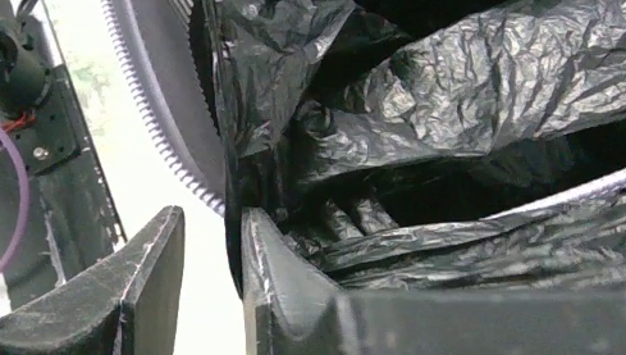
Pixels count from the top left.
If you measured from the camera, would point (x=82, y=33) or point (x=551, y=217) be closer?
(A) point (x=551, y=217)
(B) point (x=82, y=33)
(A)
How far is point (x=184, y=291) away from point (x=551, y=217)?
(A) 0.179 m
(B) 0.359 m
(B)
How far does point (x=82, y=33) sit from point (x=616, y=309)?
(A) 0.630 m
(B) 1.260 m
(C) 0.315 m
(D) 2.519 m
(A)
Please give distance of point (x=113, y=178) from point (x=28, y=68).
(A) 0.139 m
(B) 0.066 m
(A)
